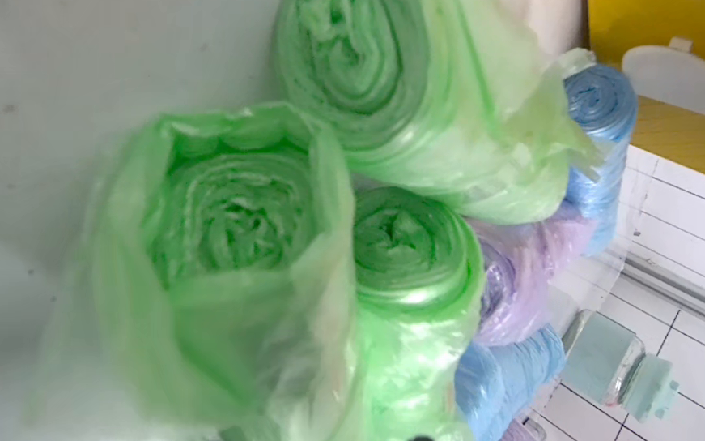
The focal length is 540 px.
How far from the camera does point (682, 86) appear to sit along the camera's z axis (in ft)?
0.703

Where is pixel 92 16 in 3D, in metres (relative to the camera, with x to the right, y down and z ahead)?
(-0.034, -0.025, 0.066)

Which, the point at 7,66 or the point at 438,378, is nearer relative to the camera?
the point at 7,66

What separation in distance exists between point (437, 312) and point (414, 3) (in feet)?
0.193

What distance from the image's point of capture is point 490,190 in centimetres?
12.6

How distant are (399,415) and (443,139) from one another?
0.062 metres

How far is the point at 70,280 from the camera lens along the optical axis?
0.274ft

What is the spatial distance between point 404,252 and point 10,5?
83mm

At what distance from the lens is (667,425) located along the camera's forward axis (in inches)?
31.70

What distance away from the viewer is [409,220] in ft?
0.397

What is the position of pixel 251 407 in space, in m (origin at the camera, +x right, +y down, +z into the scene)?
(-0.015, 0.025, 0.082)

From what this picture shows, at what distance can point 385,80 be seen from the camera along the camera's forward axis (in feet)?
0.296

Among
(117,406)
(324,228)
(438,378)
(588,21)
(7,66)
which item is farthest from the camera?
(588,21)

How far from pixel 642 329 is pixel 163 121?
3.016 feet

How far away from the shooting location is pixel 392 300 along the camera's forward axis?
11.3 centimetres

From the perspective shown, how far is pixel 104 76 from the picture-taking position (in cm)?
7.2

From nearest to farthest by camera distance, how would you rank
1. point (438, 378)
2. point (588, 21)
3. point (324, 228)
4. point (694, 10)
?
point (324, 228) → point (438, 378) → point (694, 10) → point (588, 21)

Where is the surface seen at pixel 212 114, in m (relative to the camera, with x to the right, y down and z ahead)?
(-0.023, -0.016, 0.086)

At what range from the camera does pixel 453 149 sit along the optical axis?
0.102 meters
